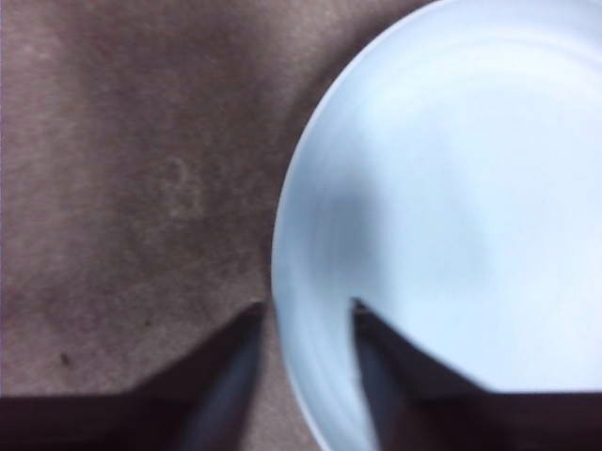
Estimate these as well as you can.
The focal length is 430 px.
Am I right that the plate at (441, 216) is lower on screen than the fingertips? No
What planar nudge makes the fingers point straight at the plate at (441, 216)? Right 53 millimeters, then up 15 millimeters
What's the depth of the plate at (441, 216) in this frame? 171 millimeters
